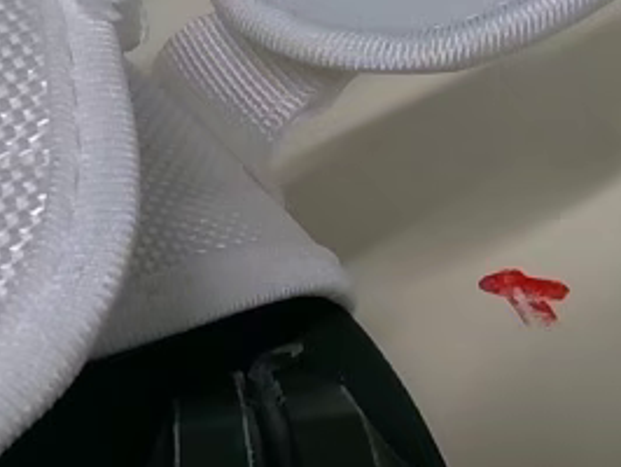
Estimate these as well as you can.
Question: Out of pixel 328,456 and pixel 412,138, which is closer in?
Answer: It's pixel 328,456.

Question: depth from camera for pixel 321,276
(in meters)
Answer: I'd estimate 0.105 metres.

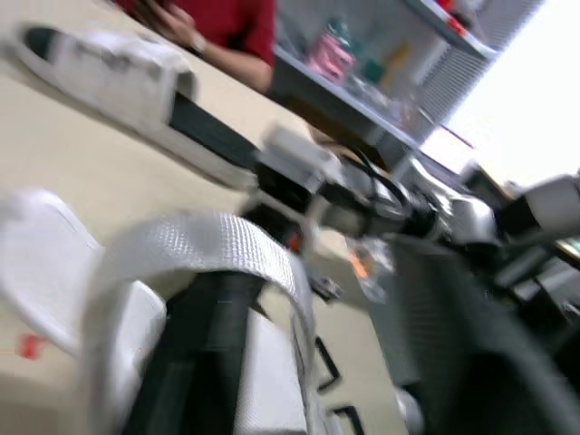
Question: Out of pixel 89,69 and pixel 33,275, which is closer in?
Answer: It's pixel 33,275.

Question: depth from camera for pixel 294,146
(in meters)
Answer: I'd estimate 0.207 metres.

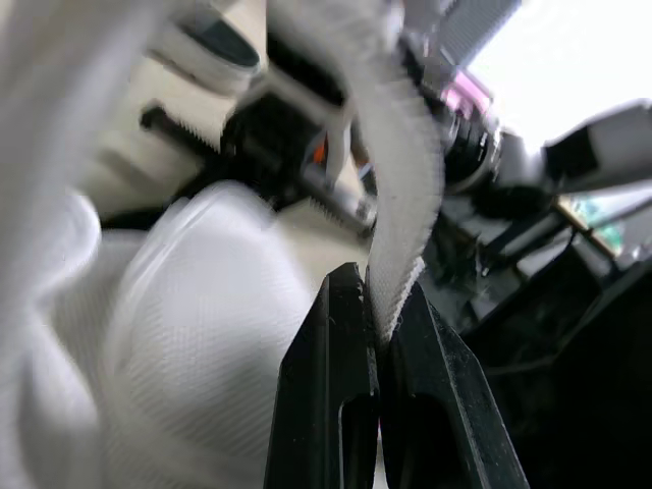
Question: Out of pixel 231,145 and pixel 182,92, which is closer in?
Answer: It's pixel 231,145.

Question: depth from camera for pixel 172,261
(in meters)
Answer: I'd estimate 0.110 metres.

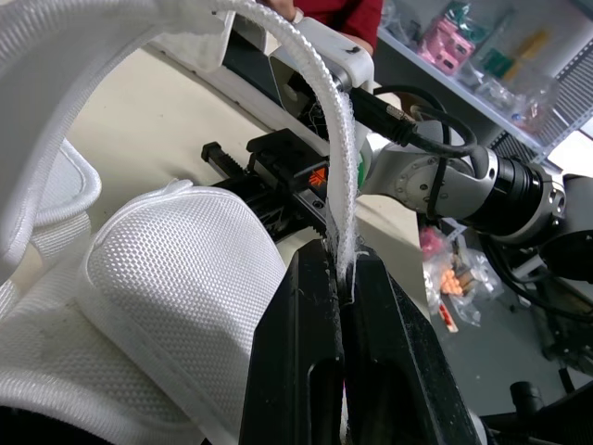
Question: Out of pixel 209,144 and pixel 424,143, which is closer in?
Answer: It's pixel 424,143.

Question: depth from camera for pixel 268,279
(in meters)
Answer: I'd estimate 0.148 metres.

